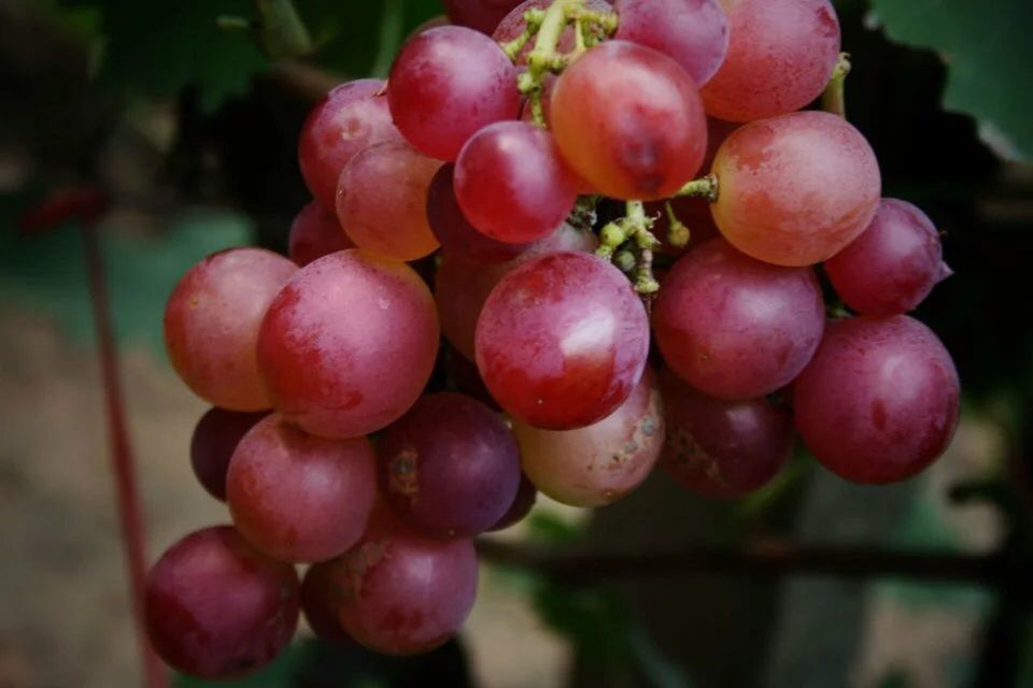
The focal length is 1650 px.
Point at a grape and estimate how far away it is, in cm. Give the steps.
Location: (349, 345)
Opposite edges: (293, 420), (405, 266)
Span in the image = sqrt((405 - 293)**2 + (420 - 266)**2) = 190 px
Actual span ~ 2.4 cm
Distance from the camera = focal length * actual span / span in the image = 1650 * 2.4 / 190 = 20.8 cm
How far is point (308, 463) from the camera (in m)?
0.22
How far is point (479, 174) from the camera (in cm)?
18.9
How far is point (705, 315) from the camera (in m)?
0.21
